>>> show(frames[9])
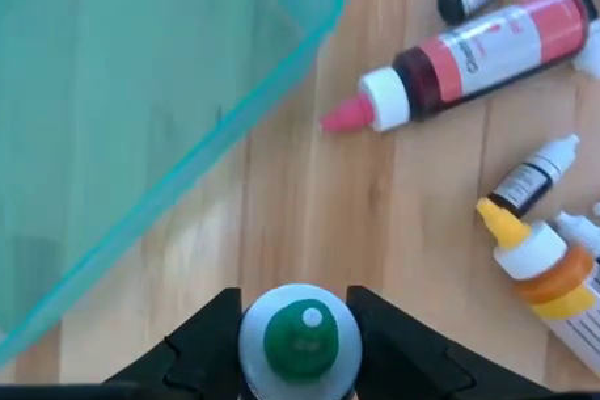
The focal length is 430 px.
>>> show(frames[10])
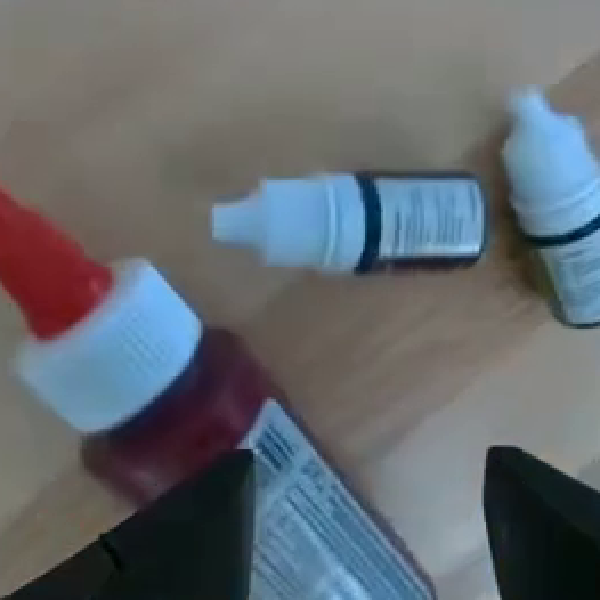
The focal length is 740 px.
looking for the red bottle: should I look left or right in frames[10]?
left

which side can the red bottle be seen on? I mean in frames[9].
right

